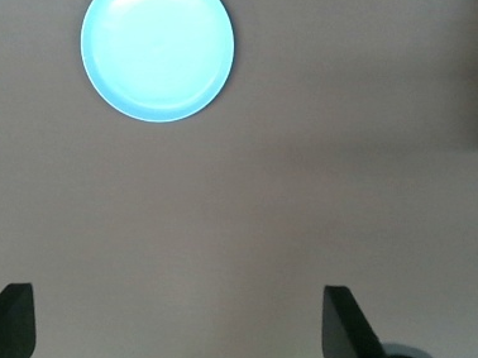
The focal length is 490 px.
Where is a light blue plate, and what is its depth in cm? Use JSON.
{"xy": [156, 30], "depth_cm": 59.5}
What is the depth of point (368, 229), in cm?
64.7
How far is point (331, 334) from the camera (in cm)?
14.2
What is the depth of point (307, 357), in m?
0.698
